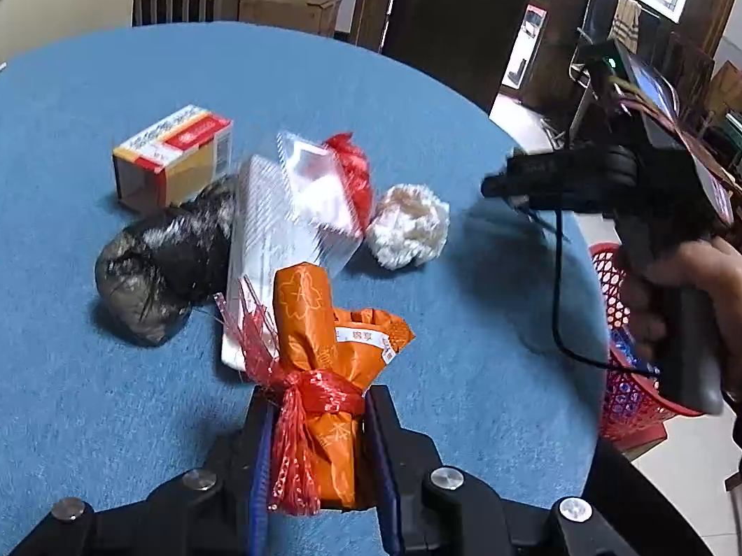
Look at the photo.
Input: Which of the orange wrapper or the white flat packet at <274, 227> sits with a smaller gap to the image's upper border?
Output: the white flat packet
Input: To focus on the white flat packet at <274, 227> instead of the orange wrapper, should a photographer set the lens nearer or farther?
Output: farther
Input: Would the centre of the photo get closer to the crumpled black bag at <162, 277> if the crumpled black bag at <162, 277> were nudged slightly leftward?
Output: no
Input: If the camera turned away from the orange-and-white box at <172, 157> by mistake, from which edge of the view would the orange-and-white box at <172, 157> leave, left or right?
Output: left
